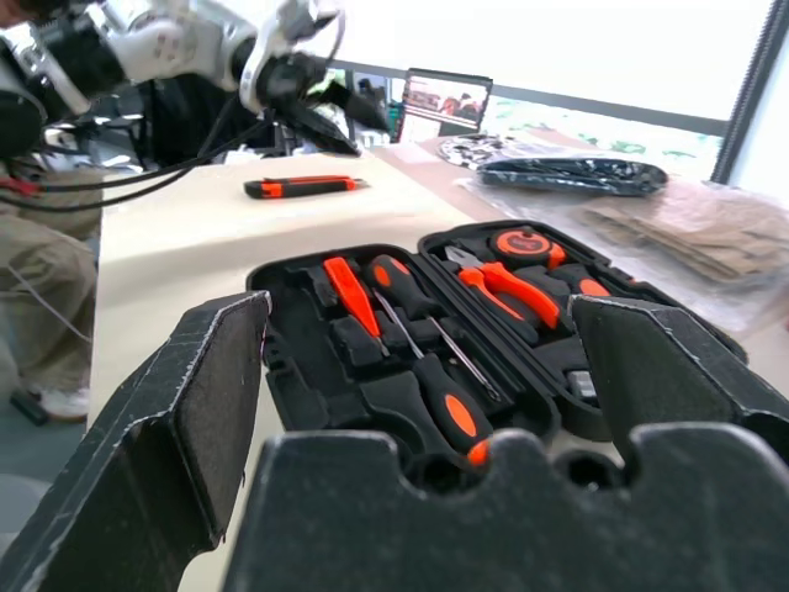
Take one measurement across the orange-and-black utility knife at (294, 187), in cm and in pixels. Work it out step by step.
Actual size ≈ 16.0 cm
Opposite edges: (244, 190), (366, 184)
Size in the image = √((366 - 244)² + (190 - 184)²) = 122 px
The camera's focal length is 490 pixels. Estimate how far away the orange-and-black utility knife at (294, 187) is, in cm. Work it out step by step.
Depth = focal length · actual size / size in the image = 490 · 16.0 / 122 = 64.3 cm
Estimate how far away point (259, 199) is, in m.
0.609
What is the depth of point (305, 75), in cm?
38.2
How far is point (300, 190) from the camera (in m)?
0.623
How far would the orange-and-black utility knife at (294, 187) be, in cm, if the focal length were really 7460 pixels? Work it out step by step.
Depth = focal length · actual size / size in the image = 7460 · 16.0 / 122 = 978.4 cm
